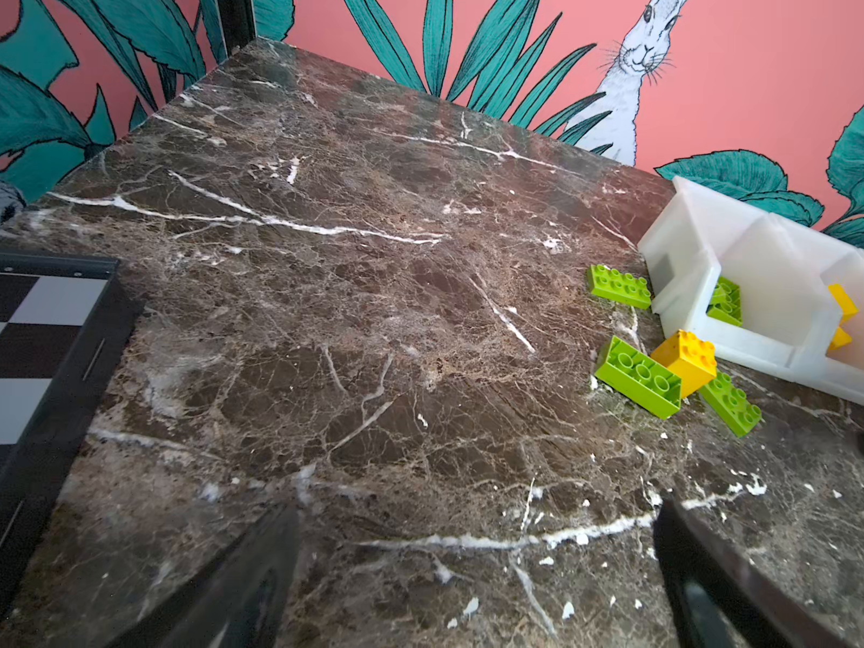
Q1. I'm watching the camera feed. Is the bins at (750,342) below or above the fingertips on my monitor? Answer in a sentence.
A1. In the photo, the bins at (750,342) is above the fingertips.

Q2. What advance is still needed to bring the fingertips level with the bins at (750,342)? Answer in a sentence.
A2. Measured along the approach axis, the fingertips are short of the bins at (750,342) by 21.3 cm.

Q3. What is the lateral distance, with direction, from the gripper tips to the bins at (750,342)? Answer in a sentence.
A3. The lateral move that lines the hand up with the bins at (750,342) is 25.1 cm to the right.

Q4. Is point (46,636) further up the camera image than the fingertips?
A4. No.

